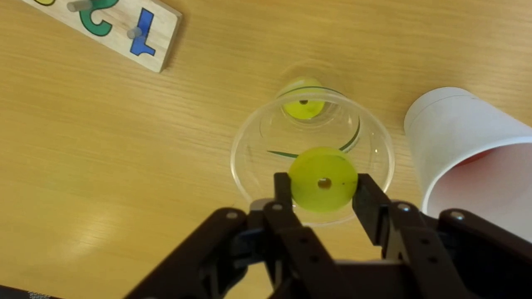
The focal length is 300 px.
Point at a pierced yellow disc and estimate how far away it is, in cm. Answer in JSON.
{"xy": [322, 172], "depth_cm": 16.0}
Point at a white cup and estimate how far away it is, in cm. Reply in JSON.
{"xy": [457, 128], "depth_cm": 18.5}
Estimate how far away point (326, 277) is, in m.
0.08
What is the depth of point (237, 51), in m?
0.26
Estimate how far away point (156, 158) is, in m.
0.33
